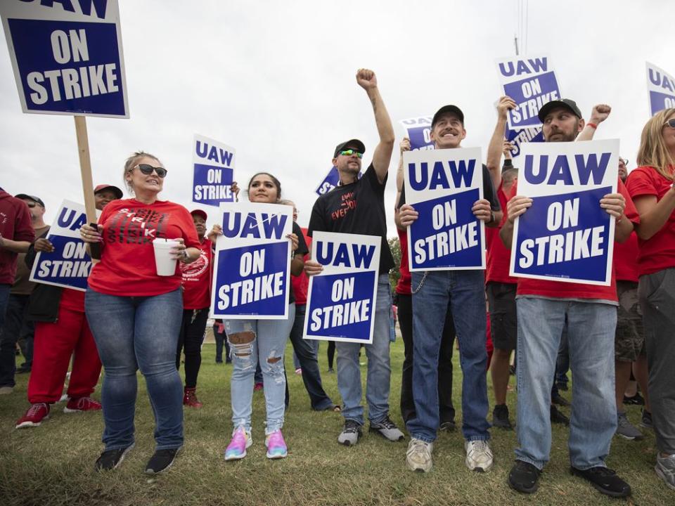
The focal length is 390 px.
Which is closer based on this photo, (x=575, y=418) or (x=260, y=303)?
(x=575, y=418)

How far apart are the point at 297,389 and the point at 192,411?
6.14ft

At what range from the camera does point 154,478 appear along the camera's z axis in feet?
8.64

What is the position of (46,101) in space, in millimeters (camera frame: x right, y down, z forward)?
(-2240, -1167, 3029)

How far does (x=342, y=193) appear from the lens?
376 centimetres

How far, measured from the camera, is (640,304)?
114 inches

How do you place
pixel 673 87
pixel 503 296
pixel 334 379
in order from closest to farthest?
pixel 503 296 → pixel 673 87 → pixel 334 379

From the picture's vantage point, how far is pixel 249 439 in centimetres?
312

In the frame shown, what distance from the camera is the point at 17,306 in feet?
18.6

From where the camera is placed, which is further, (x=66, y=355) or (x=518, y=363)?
(x=66, y=355)

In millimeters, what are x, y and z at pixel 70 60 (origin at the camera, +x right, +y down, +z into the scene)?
(-2104, -1516, 3100)

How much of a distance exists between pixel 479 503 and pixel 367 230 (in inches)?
85.7

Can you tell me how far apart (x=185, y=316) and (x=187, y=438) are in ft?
5.92

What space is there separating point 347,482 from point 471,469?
0.87 metres

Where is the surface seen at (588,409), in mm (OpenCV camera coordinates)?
(1615, 1005, 2525)

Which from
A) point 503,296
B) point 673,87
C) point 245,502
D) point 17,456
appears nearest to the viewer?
point 245,502

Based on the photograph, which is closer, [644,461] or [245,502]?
[245,502]

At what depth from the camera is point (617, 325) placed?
11.6 ft

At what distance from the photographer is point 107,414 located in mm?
2904

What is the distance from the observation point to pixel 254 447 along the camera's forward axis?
3.13 m

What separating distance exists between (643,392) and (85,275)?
583 centimetres

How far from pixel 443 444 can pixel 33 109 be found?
4.15 metres

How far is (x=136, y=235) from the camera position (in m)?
2.99
